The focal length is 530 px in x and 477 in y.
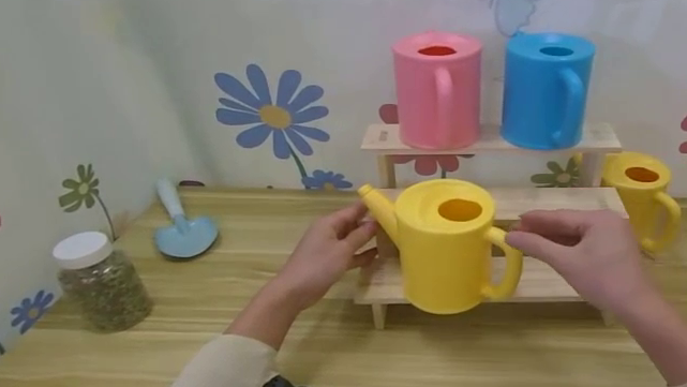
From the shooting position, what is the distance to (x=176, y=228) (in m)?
0.79

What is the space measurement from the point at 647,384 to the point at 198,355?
0.39m

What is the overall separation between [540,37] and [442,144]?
15.8 centimetres

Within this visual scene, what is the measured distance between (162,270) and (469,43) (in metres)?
0.49

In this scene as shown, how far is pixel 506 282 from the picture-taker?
47.8 centimetres

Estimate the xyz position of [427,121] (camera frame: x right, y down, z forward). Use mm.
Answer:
(85, -82, 534)

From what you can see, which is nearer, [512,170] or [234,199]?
[512,170]

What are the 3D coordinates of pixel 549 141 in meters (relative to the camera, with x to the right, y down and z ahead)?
(0.218, -0.062, 0.532)

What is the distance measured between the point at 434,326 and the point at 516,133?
252 mm

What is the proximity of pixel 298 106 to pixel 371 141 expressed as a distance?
6.86 inches

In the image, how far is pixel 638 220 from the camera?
565 millimetres

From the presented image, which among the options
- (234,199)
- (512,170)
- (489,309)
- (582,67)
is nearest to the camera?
(582,67)

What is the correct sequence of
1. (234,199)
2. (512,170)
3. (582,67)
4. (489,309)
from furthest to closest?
(234,199) > (512,170) > (489,309) > (582,67)

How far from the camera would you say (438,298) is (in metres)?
0.51

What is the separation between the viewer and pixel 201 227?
0.78 metres

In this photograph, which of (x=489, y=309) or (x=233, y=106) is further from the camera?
(x=233, y=106)

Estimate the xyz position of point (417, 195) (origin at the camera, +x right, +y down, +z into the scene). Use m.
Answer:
(0.069, 0.003, 0.493)

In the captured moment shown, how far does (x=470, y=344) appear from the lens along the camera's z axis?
20.86 inches

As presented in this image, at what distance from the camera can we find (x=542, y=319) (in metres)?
0.55

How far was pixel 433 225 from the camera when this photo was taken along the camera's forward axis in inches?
18.20

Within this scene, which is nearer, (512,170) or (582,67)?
(582,67)

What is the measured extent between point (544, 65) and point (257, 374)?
0.41m

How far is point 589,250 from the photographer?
37.8 cm
